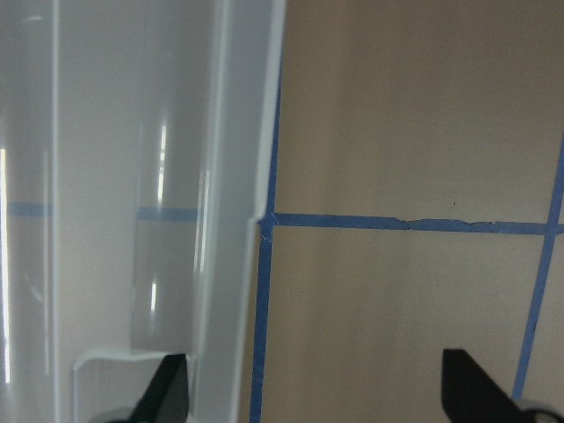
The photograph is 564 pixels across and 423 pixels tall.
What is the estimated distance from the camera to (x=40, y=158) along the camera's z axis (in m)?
0.297

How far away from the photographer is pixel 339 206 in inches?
12.81

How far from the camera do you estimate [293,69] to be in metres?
0.299

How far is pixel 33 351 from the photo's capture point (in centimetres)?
32.9

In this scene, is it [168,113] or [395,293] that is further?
[395,293]

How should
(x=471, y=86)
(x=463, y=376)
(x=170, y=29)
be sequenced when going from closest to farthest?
(x=463, y=376) < (x=170, y=29) < (x=471, y=86)

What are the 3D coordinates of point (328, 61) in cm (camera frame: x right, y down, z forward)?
(3.4, -10.9, 30.0)

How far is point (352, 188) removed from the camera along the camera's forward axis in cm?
32.3

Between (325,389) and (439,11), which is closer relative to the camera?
(439,11)

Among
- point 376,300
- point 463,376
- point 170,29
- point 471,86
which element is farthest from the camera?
point 376,300

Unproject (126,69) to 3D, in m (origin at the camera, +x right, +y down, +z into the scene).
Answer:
(-0.108, -0.099, 0.289)

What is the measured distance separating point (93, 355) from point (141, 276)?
0.259 feet

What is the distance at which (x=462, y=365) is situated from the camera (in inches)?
5.16

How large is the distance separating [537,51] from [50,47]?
352 millimetres

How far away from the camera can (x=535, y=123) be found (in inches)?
12.79

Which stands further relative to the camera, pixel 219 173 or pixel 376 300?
pixel 376 300

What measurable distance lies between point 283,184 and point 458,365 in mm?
205

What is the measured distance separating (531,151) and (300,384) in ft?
0.885

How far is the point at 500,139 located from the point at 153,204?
10.73 inches

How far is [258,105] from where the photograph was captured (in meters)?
0.303

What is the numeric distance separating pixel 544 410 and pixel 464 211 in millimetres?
218

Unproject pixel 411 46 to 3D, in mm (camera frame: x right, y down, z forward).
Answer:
(95, -121, 303)

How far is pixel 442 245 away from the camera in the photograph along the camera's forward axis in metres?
0.341
